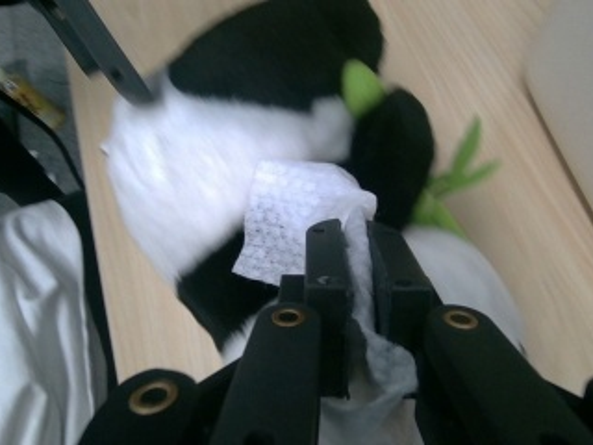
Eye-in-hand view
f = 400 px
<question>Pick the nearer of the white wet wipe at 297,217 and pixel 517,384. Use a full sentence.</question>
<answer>Comparing the white wet wipe at 297,217 with pixel 517,384, the nearer to the camera is pixel 517,384.</answer>
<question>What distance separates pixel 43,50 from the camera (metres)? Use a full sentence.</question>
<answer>In camera coordinates, pixel 43,50 has a depth of 1.302 metres.</answer>
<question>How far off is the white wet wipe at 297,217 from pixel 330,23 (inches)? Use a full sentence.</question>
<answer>A straight line from pixel 330,23 to the white wet wipe at 297,217 would be 3.2 inches long.</answer>
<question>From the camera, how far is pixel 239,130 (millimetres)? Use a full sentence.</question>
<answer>From the lens, pixel 239,130 is about 133 millimetres away.</answer>
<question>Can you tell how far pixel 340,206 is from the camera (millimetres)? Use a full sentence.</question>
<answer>The camera is separated from pixel 340,206 by 100 millimetres.</answer>
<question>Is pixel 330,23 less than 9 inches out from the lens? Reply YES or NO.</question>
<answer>YES</answer>
